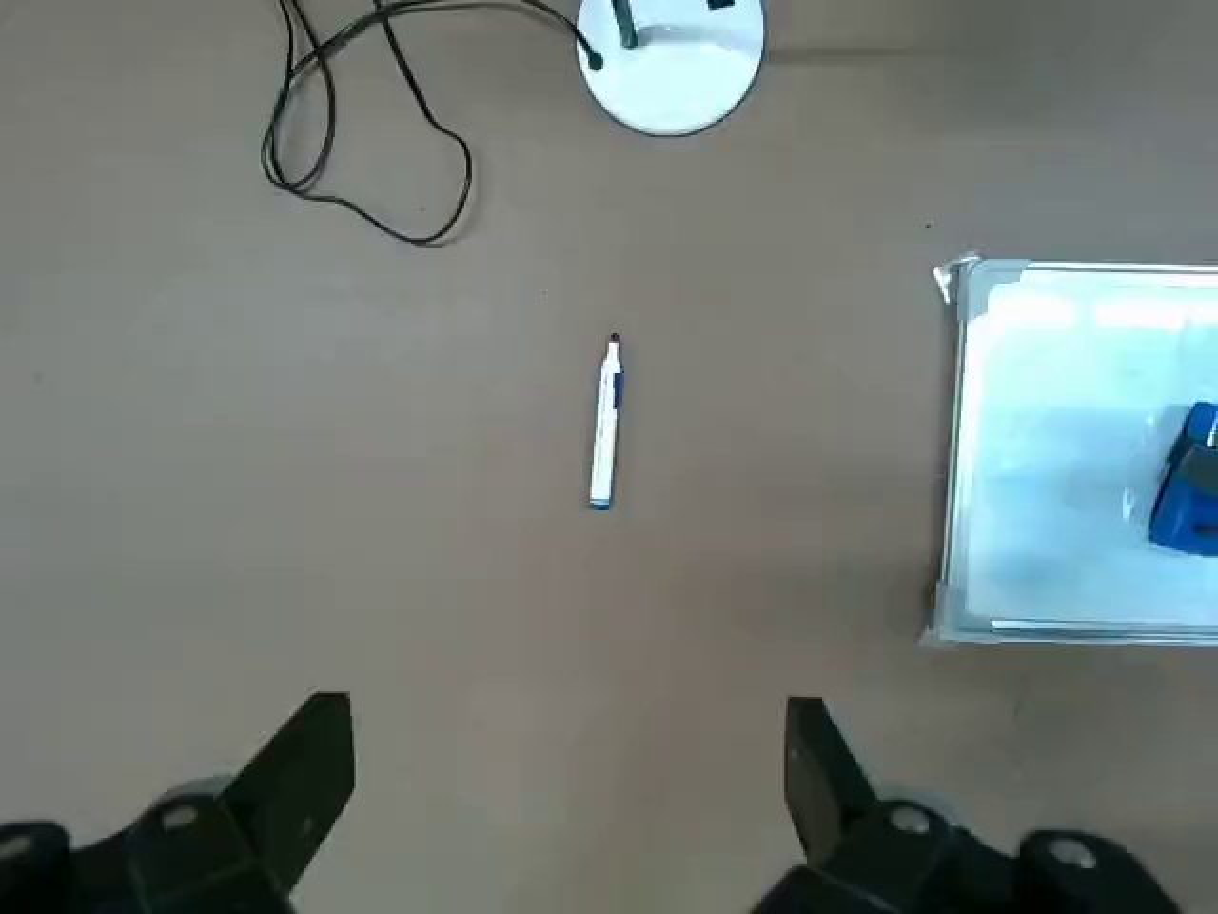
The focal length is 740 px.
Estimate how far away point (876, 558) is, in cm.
58.9
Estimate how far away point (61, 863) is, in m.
0.093
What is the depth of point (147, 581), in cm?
60.9
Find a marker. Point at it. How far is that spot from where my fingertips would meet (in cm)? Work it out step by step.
Where the fingertips would meet: at (573, 707), depth ≈ 15.6 cm
Marker: at (611, 370), depth ≈ 57.5 cm
Ahead = object depth - fingertip depth = 57.5 - 15.6 = 41.9 cm
Right of the fingertips ≈ 0.8 cm
Down from the fingertips ≈ -12.6 cm
Straight-line distance = √(ahead² + right² + down²) = √(41.9² + 0.8² + (-12.6)²) = 43.8 cm
